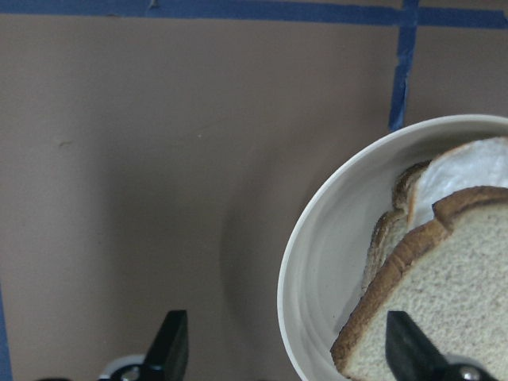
Estimate how far from the lens the bread at [443, 275] is.
A) 19.1 centimeters B) 9.1 centimeters
A

left or right to line up w/ the bread at [443, 275]?
A) right B) left
A

